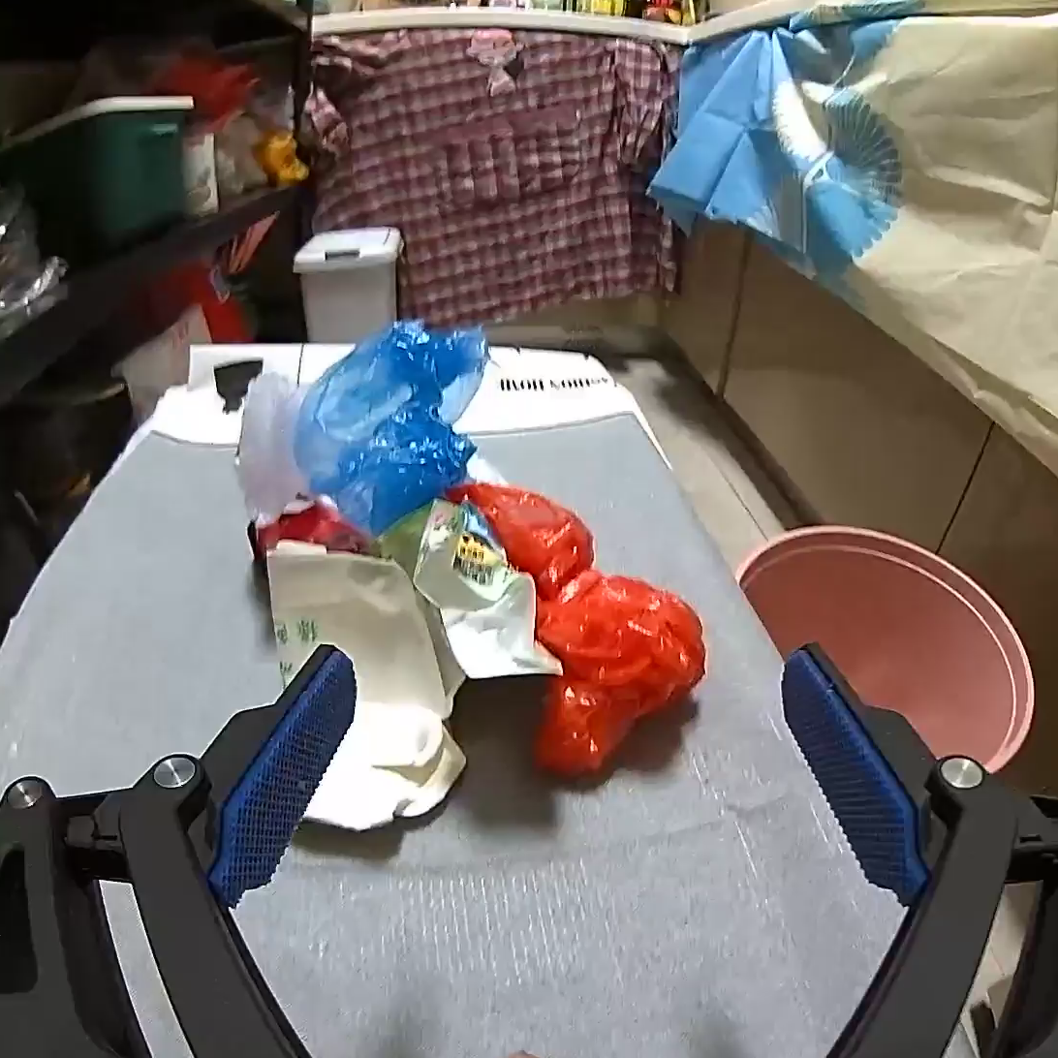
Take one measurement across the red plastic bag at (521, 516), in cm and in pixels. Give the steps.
Real size ≈ 5.7 cm
Endpoints: (493, 484), (573, 576)
Size in the image = √((573 - 493)² + (576 - 484)²) = 122 px
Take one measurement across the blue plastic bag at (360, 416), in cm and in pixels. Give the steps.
Real size ≈ 8.8 cm
Endpoints: (348, 519), (371, 337)
Size in the image = √((371 - 348)² + (519 - 337)²) = 183 px
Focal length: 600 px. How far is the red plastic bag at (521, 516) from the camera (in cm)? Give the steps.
Distance from the camera = focal length · real size / size in the image = 600 · 5.7 / 122 = 28.0 cm
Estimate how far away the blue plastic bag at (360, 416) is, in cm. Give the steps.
Distance from the camera = focal length · real size / size in the image = 600 · 8.8 / 183 = 28.9 cm
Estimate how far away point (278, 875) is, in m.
0.182
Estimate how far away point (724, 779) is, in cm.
23.7
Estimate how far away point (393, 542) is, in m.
0.246
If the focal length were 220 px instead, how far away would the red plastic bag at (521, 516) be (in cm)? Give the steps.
Distance from the camera = focal length · real size / size in the image = 220 · 5.7 / 122 = 10.3 cm
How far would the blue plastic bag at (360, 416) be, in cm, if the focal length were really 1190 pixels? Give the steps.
Distance from the camera = focal length · real size / size in the image = 1190 · 8.8 / 183 = 57.2 cm
